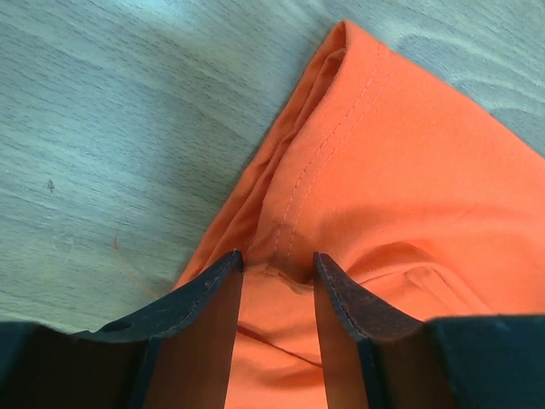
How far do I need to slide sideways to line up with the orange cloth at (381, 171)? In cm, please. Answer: right 4.6
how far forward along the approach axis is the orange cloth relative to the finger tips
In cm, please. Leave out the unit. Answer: 3.3
